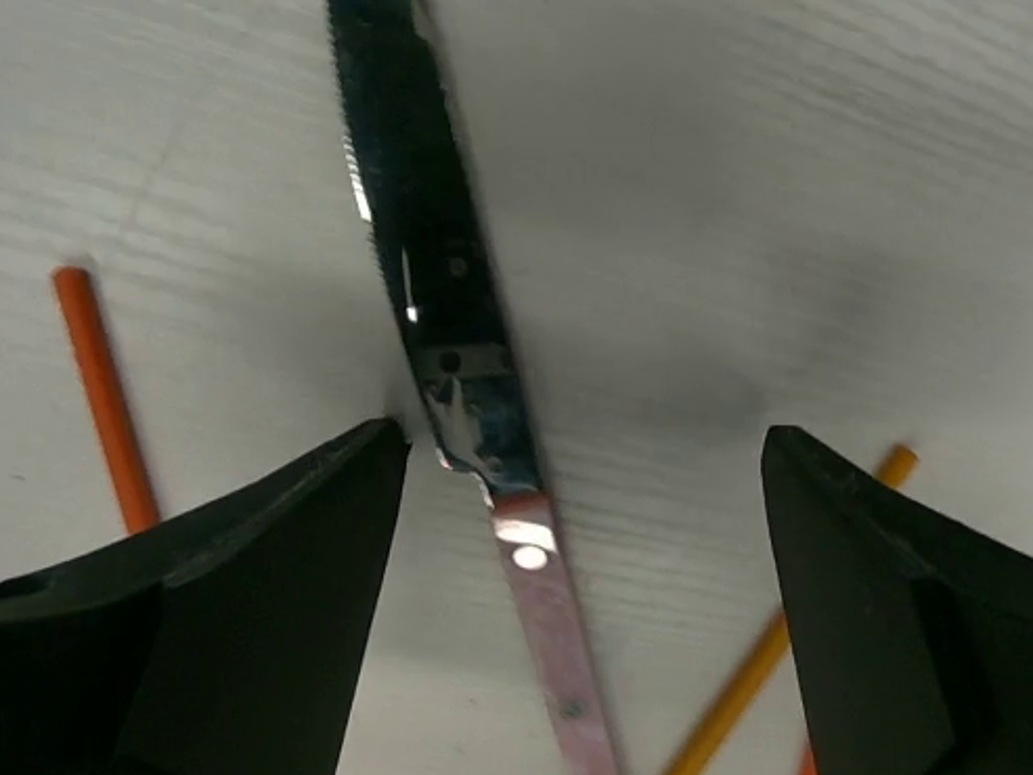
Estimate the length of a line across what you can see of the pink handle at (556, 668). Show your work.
Physical span ≈ 1.3 cm
Endpoints: (537, 674), (592, 659)
Span in the image = √((592 - 537)² + (674 - 659)²) = 57 px
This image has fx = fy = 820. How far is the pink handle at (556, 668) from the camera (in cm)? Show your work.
Depth = focal length × physical span / span in the image = 820 × 1.3 / 57 = 18.7 cm
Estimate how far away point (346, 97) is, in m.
0.122
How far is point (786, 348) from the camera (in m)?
0.149
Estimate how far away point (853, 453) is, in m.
0.162
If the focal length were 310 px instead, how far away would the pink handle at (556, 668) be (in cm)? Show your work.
Depth = focal length × physical span / span in the image = 310 × 1.3 / 57 = 7.1 cm
